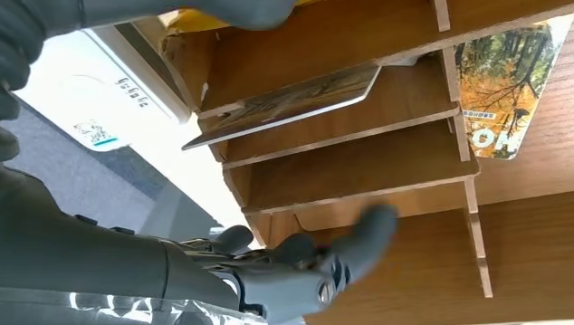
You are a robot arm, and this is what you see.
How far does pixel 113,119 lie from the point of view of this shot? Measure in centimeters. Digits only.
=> 24.1
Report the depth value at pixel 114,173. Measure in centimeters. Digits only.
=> 175.3
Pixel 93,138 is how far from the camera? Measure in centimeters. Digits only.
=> 25.6
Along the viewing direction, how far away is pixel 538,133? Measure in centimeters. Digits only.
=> 18.8
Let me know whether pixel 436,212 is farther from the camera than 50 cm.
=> No.
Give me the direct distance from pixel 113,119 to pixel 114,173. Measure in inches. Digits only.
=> 65.3
